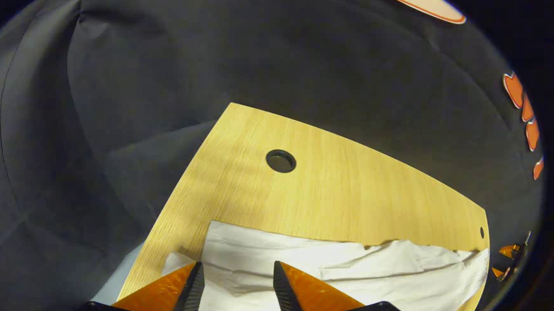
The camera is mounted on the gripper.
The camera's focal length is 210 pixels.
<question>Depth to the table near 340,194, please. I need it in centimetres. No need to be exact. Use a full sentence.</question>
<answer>The range from the camera to the table near 340,194 is 35 cm.</answer>
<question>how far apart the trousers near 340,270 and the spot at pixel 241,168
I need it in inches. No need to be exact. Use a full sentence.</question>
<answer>The direct distance between the trousers near 340,270 and the spot at pixel 241,168 works out to 9 in.</answer>
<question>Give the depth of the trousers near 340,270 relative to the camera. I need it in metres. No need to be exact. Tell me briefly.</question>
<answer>The trousers near 340,270 sits 0.23 m from the camera.</answer>
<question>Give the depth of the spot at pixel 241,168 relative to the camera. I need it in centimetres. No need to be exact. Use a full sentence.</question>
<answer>The range from the camera to the spot at pixel 241,168 is 33 cm.</answer>
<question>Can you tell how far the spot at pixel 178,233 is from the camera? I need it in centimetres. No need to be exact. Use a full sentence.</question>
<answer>The spot at pixel 178,233 lies at roughly 22 cm from the camera.</answer>
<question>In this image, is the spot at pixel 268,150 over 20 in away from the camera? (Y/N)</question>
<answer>N.</answer>
